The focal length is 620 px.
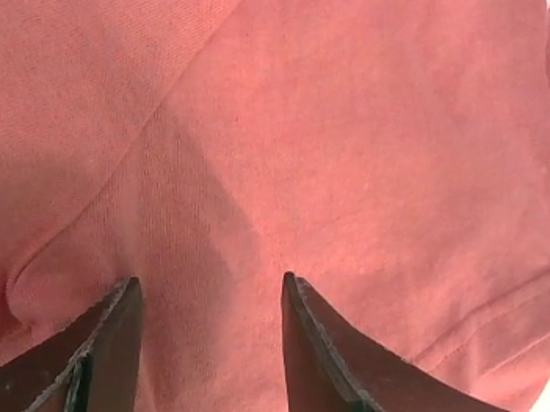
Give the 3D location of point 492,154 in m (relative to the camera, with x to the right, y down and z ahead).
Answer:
(0.080, -0.019, 0.234)

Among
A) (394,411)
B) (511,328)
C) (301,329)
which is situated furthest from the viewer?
(511,328)

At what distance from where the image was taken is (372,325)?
0.668 ft

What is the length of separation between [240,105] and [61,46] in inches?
2.07

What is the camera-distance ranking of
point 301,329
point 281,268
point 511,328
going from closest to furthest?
point 301,329 → point 281,268 → point 511,328

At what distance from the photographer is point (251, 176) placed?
17.8 centimetres

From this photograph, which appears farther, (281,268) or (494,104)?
(494,104)

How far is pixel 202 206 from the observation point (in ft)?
0.555

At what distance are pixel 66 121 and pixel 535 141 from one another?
0.618 feet

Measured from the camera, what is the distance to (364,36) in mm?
201

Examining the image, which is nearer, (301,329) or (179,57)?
(301,329)

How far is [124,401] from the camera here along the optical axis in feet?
0.379

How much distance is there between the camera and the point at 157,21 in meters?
0.159

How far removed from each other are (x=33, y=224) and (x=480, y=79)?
0.557 ft

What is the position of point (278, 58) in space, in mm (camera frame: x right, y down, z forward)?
(1, -43, 182)

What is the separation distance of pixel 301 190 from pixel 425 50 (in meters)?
0.071

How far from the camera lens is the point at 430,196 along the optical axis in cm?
21.4

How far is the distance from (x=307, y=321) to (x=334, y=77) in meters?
0.104

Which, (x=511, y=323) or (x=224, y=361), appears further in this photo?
(x=511, y=323)

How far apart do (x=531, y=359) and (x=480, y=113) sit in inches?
3.82

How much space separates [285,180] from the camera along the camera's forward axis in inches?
7.29

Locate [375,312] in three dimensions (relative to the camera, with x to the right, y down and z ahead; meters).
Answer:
(0.032, 0.035, 0.204)

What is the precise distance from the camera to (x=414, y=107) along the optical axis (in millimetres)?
212
